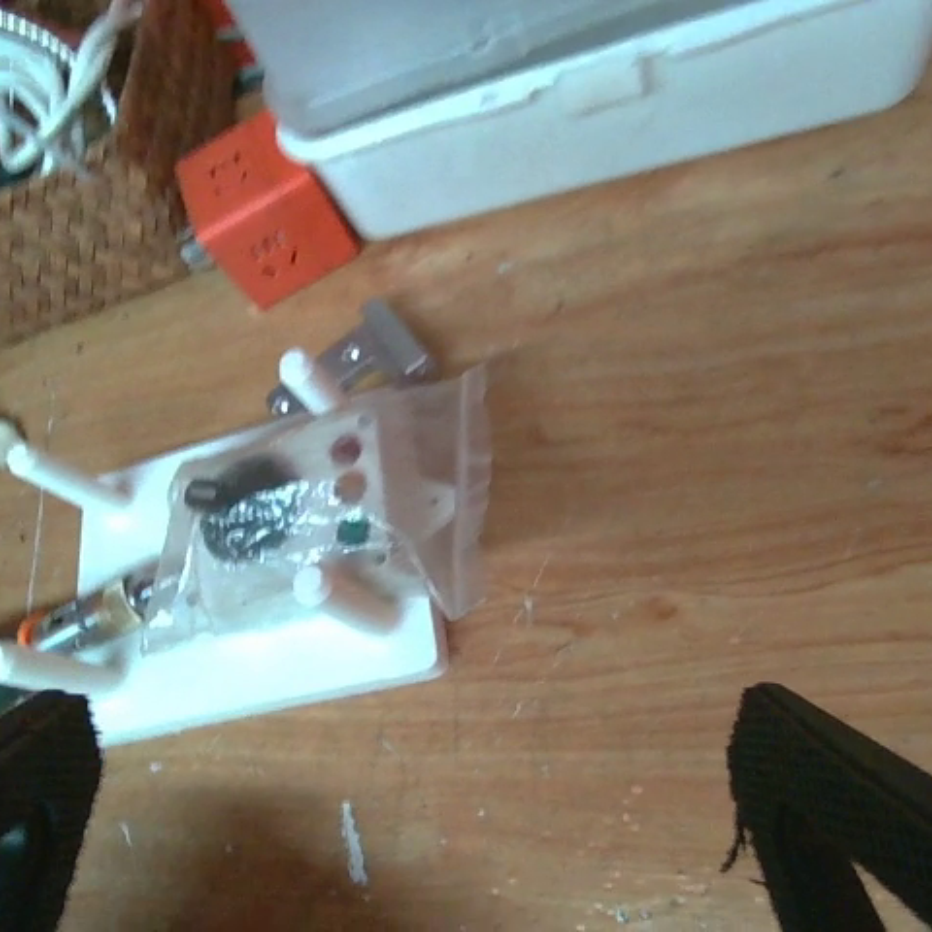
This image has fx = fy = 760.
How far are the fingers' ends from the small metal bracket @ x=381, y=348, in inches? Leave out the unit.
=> 9.7
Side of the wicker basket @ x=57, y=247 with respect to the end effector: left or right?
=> left
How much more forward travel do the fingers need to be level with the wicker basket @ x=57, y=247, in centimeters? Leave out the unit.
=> 30.2
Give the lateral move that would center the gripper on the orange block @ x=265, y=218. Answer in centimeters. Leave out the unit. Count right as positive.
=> -6.9
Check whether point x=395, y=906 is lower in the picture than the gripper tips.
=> yes
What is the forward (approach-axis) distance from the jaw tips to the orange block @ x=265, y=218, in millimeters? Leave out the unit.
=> 276
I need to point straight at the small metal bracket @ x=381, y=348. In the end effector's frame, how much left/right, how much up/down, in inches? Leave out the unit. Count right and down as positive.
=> [-0.7, 1.2]
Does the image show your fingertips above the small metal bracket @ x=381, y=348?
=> no
